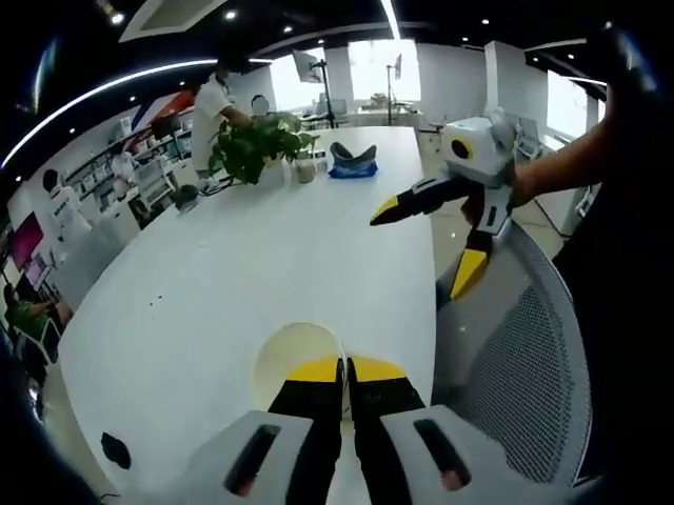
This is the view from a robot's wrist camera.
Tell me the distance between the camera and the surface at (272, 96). Depth: 460.7 centimeters.
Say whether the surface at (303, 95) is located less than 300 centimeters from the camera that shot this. no
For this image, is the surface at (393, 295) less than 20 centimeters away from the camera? no
